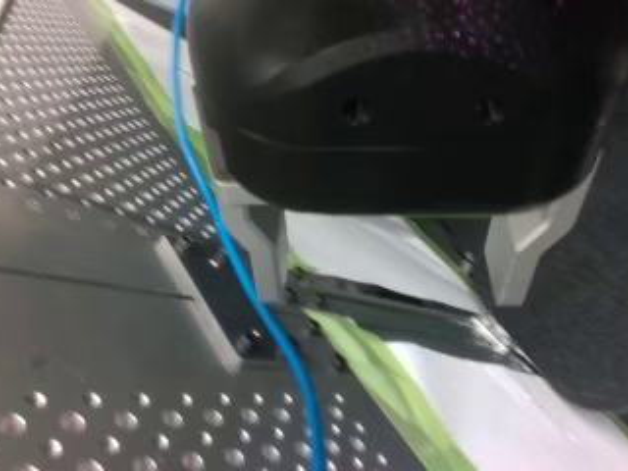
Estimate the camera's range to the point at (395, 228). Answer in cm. 79.1 centimetres
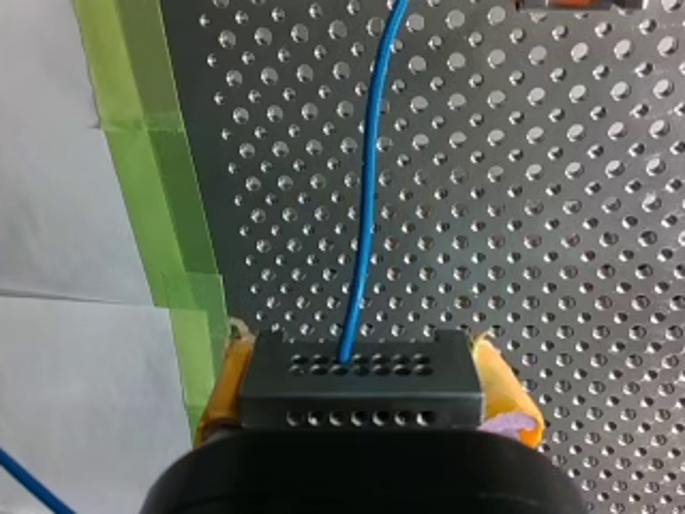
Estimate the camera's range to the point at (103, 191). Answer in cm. 40.1 centimetres
